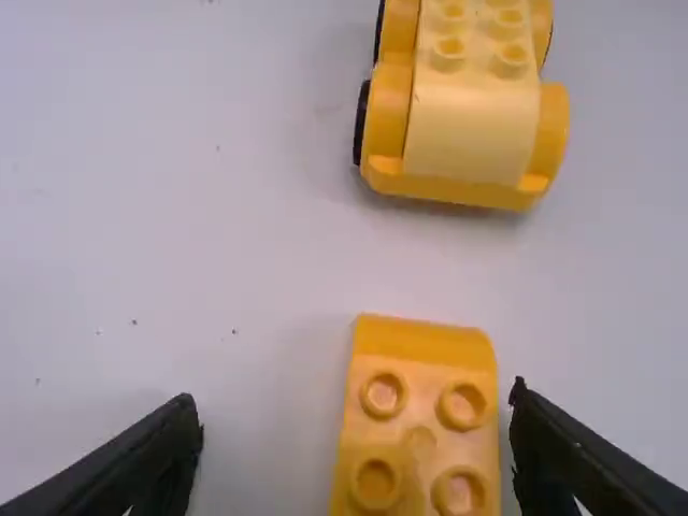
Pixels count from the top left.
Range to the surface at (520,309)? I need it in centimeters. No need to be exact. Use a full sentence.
Judging by eye, the surface at (520,309) is 12 cm from the camera.

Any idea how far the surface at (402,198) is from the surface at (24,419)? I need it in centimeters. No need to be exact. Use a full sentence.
The real-world distance between the surface at (402,198) and the surface at (24,419) is approximately 12 cm.

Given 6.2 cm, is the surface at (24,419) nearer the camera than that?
nope

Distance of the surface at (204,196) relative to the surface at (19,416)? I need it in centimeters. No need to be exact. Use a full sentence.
Measured in 3D, the distance from the surface at (19,416) to the surface at (204,196) is 8 cm.

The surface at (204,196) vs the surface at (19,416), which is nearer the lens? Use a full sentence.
In the comparison between the surface at (204,196) and the surface at (19,416), the closer to the camera is the surface at (19,416).

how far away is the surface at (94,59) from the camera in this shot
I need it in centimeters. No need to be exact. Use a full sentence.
The surface at (94,59) sits 16 cm from the camera.

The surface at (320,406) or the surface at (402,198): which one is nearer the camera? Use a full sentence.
Of the surface at (320,406) and the surface at (402,198), the camera is closer to the surface at (320,406).

